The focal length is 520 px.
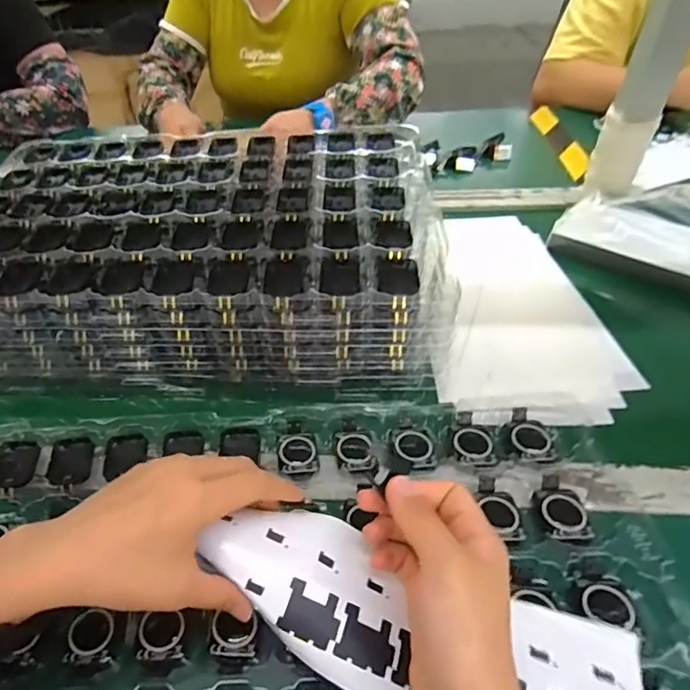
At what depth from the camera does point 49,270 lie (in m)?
0.43

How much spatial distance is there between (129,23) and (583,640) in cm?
255.1

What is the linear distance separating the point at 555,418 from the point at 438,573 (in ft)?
0.83

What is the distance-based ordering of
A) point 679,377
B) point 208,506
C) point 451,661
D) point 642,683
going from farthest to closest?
1. point 679,377
2. point 642,683
3. point 208,506
4. point 451,661

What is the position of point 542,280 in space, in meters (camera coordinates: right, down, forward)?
(0.213, -0.069, 0.616)

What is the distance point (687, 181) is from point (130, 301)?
75.1 cm

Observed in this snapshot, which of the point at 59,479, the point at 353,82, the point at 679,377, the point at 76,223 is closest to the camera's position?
the point at 59,479

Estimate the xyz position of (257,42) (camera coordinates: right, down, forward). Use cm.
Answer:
(-15.9, -52.5, 91.4)

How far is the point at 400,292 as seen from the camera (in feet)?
1.38

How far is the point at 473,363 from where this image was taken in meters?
0.52

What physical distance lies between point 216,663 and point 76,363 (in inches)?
11.33

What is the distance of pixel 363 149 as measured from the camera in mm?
614

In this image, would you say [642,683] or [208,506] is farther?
[642,683]

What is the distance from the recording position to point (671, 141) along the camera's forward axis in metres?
0.86

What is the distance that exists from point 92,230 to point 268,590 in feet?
1.24

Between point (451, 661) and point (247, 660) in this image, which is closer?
point (451, 661)

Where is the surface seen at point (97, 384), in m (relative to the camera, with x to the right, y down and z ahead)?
(-0.236, 0.038, 0.461)

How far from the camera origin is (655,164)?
0.81 m

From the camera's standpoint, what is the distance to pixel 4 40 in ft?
3.25

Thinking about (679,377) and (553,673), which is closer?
(553,673)

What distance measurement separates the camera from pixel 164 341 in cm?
44.0

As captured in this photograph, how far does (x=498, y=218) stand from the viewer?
0.71 metres

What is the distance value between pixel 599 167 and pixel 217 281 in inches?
21.14
